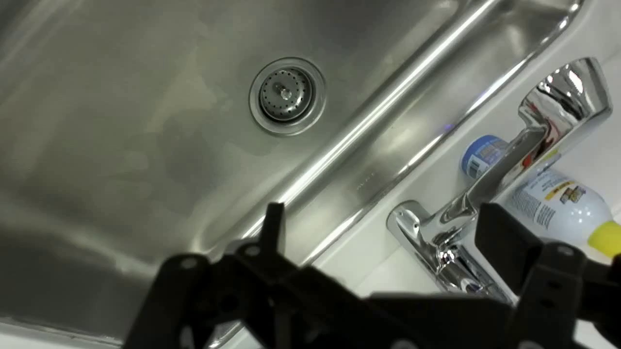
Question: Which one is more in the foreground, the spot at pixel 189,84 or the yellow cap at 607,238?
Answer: the yellow cap at 607,238

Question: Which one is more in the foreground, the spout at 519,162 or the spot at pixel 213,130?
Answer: the spout at 519,162

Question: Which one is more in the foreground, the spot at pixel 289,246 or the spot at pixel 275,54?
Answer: the spot at pixel 275,54

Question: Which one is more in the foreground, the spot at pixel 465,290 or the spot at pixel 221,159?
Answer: the spot at pixel 465,290

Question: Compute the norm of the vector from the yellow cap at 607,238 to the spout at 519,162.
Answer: around 15.4 cm

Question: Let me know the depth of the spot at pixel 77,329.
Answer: around 43.1 cm

